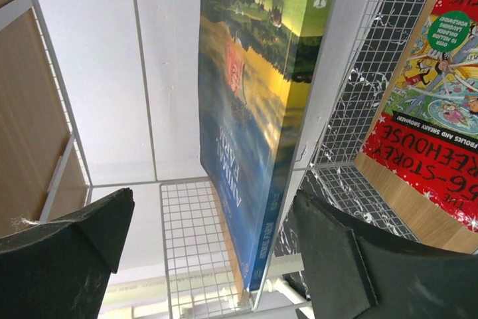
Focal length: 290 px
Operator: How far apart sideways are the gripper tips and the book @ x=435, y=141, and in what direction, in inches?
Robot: right by 8.0 inches
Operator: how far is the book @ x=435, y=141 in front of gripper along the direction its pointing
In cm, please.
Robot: about 10.0 centimetres
